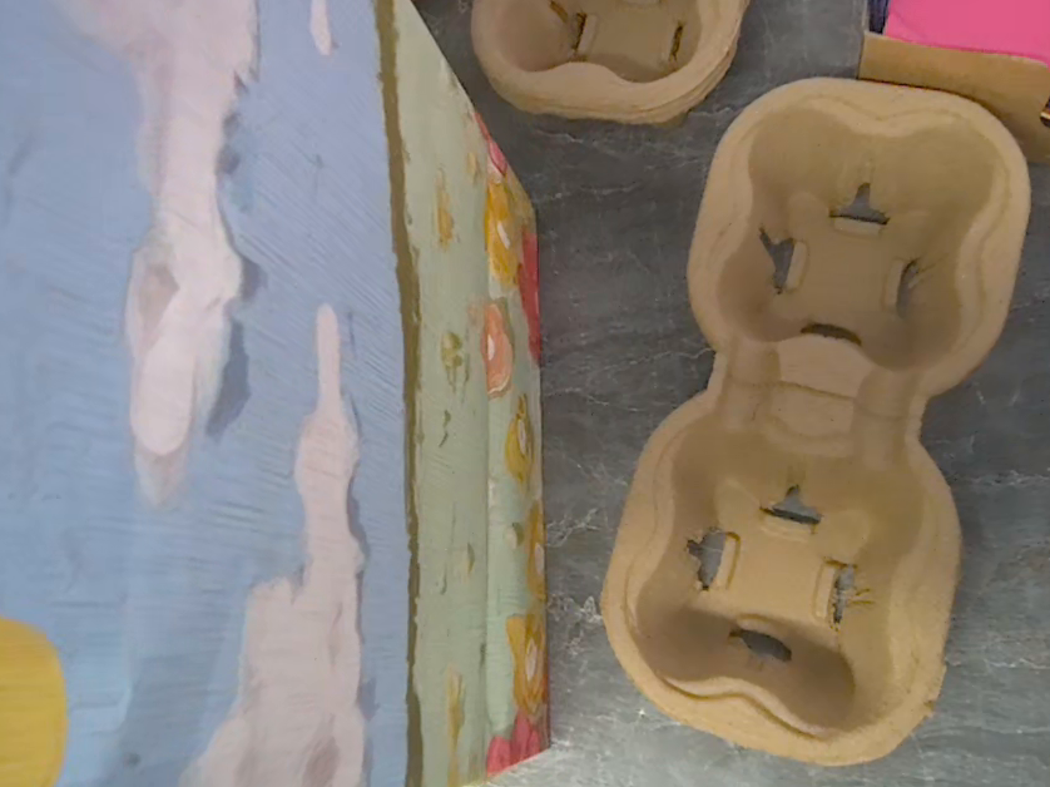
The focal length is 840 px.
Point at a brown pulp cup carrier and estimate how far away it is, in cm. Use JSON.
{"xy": [781, 585], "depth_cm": 30.9}
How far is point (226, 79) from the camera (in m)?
0.150
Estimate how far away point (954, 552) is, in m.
0.259
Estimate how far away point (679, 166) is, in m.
0.356
